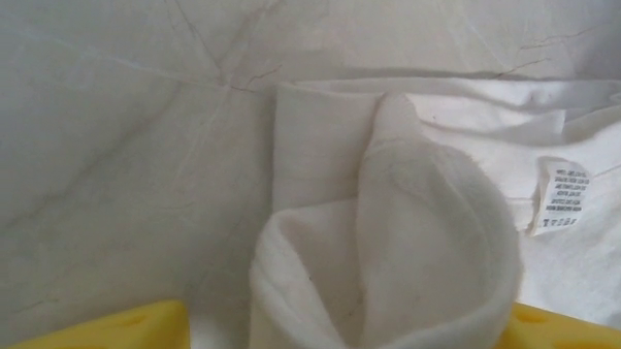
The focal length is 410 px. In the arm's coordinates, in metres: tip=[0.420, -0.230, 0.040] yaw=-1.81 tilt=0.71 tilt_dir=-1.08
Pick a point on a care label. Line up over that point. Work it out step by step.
Care label: at (564, 185)
Spot straight below the gripper: (327, 320)
Gap right in the picture ≈ 0.105 m
Gap up in the picture ≈ 0.027 m
Picture right, in the arm's axes = (cos(yaw), sin(yaw)) = (cos(-1.81), sin(-1.81)) = (-0.237, -0.972)
Picture up, in the arm's axes = (-sin(yaw), cos(yaw)) = (0.972, -0.237)
Move = gap right · picture right + gap up · picture up = 0.105 · (-0.237, -0.972) + 0.027 · (0.972, -0.237) = (0.001, -0.108) m
Target = tip + move = (0.420, -0.230) + (0.001, -0.108) = (0.421, -0.338) m
Length of the move = √(0.001² + (-0.108)²) = 0.108 m
Lined up already (within 0.02 m)? 0.108 ≥ 0.02, so no
